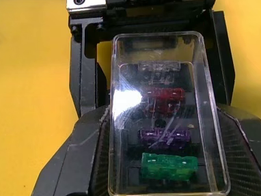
[INFO] real distance pixel (174, 88) to pixel (100, 160): 4.7cm
[INFO] pixel (105, 175) depth value: 7.7cm
[INFO] measured depth of pixel (100, 160): 7.0cm
[INFO] pixel (62, 122) z-depth: 13.9cm
[INFO] pixel (102, 38) distance from viewpoint: 14.4cm
[INFO] pixel (117, 74) camera distance: 10.8cm
